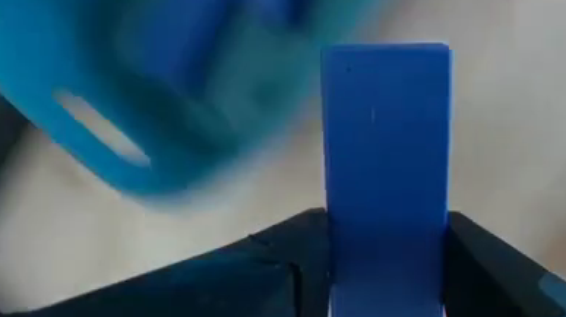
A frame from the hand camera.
Input: how about the dark blue bar at pixel (386, 136), is it farther than 50 millimetres from the camera
(Y/N)
Output: Y
Input: How far from the camera would you say the point at (149, 9) is? (Unit: millimetres) No need to be exact. Spell it out.
Output: Two hundred two millimetres
Input: How far does the point at (303, 32) lie from the point of view of this shot? (Unit: millimetres) No need to be exact. Spell it out.
Output: One hundred eighty-four millimetres
Input: The point at (376, 240) is how far from the camera? (Unit: millimetres) No need to be exact. Spell it out.
Output: Ninety-five millimetres
